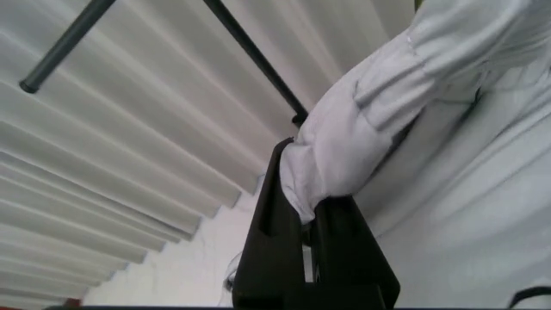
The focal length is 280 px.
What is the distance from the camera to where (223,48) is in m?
1.120

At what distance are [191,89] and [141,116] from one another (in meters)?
0.248

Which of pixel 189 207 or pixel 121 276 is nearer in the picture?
pixel 189 207

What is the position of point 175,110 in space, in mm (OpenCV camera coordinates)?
(-444, -207, 1264)

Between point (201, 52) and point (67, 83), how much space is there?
1.710ft

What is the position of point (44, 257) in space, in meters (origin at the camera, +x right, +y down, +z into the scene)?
(-1.506, 0.669, 1.822)

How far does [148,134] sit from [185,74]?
35.3 cm

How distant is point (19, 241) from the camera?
1667mm

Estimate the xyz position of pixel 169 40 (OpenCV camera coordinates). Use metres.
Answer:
(-0.387, -0.429, 1.033)

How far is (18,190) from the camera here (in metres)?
1.396

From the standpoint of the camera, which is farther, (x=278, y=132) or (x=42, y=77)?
(x=278, y=132)

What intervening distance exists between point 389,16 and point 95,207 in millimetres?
1755

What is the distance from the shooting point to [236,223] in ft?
5.388

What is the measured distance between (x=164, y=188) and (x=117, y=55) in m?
0.762

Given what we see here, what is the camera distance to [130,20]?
962 millimetres

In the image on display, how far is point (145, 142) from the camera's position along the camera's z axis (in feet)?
4.309

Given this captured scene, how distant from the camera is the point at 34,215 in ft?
5.064

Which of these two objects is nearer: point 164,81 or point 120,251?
point 164,81

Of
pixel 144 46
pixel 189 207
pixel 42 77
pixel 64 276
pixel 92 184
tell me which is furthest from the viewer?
pixel 64 276

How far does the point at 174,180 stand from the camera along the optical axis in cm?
152.5

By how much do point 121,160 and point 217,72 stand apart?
65.9 centimetres

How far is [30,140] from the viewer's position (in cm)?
122.2

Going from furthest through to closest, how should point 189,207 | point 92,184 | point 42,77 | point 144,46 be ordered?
point 189,207
point 92,184
point 144,46
point 42,77
